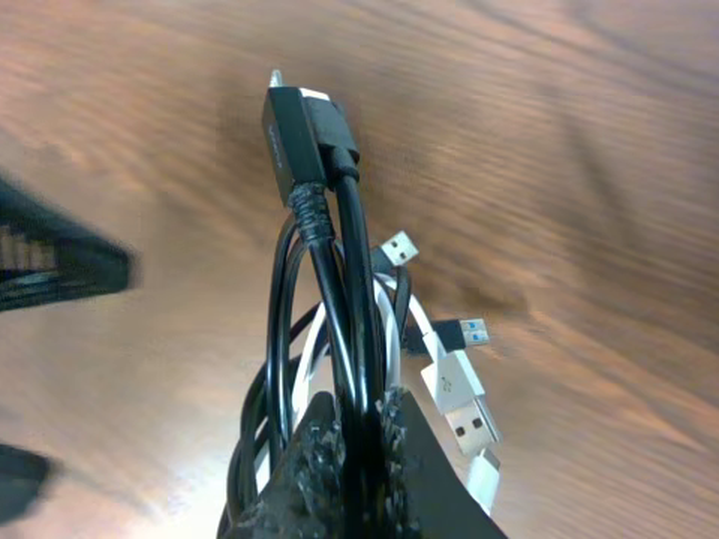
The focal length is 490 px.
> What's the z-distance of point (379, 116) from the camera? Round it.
34 cm
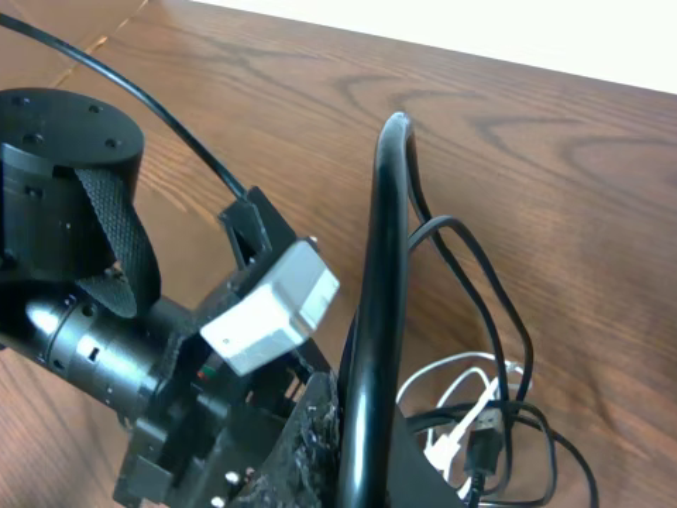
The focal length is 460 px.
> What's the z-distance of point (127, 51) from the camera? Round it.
79 cm
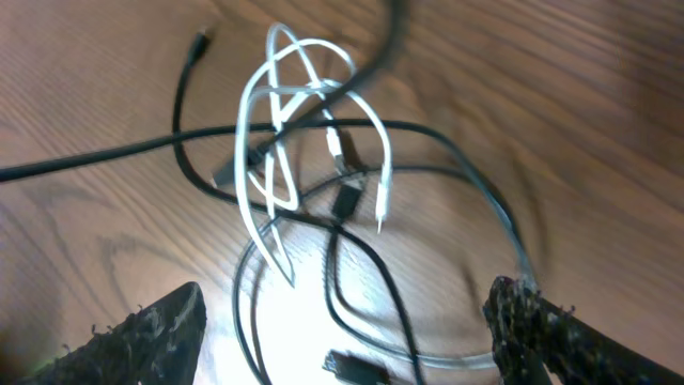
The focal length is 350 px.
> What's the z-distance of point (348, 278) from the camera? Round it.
23 cm
